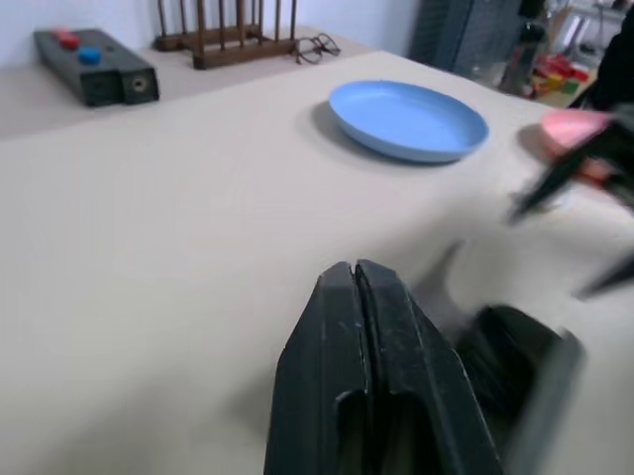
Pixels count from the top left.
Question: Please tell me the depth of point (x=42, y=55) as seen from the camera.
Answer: About 50.9 cm

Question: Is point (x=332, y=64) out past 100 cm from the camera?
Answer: No

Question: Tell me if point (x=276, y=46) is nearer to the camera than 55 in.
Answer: Yes

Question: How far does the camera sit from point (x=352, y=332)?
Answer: About 6.7 cm

